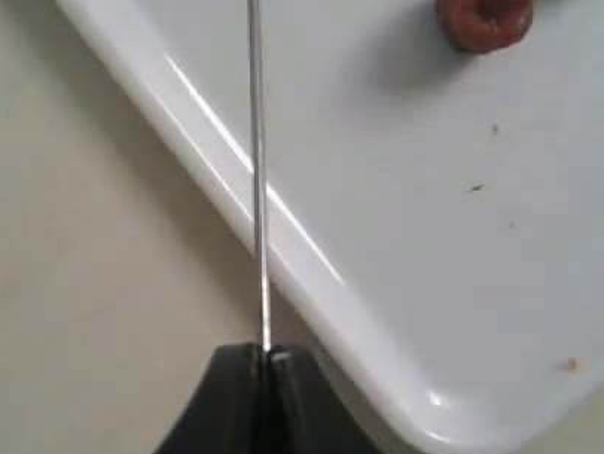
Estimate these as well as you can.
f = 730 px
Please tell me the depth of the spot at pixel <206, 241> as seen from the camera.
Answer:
About 221 mm.
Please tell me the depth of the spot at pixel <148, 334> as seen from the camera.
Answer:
About 221 mm.
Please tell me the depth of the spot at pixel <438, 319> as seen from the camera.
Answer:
About 229 mm.
